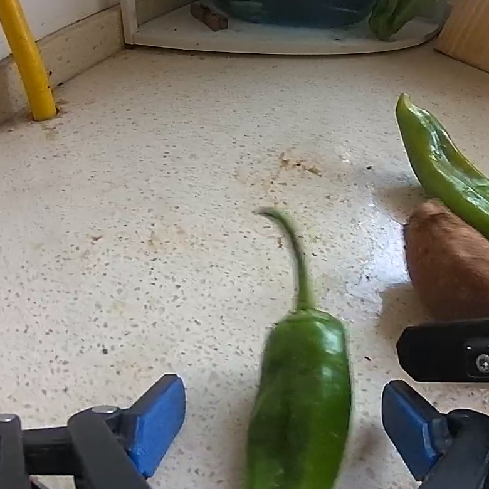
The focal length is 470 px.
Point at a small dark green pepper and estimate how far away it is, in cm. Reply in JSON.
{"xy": [298, 431], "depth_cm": 12.7}
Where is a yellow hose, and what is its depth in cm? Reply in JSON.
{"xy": [29, 51], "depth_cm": 25.3}
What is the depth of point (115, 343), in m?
0.18
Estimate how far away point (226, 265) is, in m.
0.21
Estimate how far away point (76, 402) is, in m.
0.16
